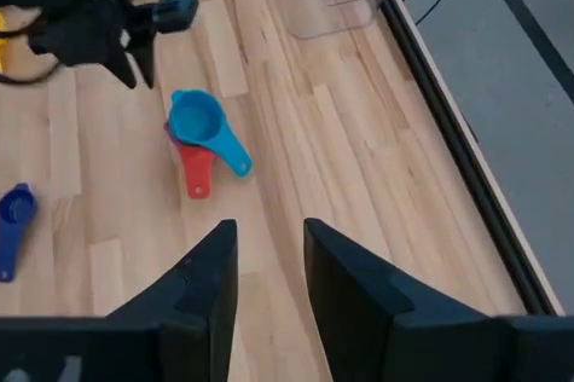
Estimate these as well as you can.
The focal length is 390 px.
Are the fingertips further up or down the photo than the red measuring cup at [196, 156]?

down

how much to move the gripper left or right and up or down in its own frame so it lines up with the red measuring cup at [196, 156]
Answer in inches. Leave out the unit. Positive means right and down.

(-2.6, 4.4)

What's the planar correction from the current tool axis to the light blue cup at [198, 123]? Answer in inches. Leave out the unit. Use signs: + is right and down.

(-2.5, 2.9)

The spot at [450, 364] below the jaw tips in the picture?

yes

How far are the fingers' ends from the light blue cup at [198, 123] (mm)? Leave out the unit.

427

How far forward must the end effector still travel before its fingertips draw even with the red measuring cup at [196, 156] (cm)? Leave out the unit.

38.8

